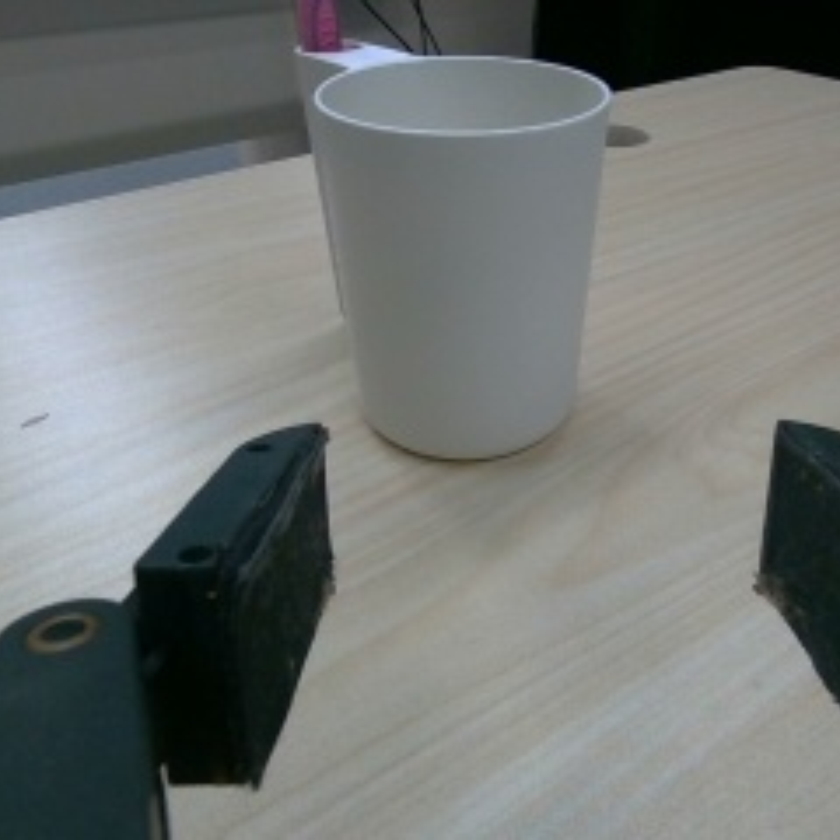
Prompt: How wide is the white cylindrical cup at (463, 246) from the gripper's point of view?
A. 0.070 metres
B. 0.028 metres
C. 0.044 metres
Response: A. 0.070 metres

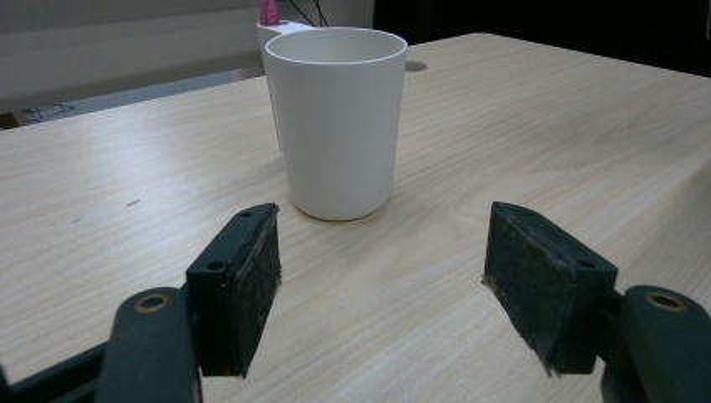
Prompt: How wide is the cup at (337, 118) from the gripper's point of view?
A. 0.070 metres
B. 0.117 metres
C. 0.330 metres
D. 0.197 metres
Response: A. 0.070 metres

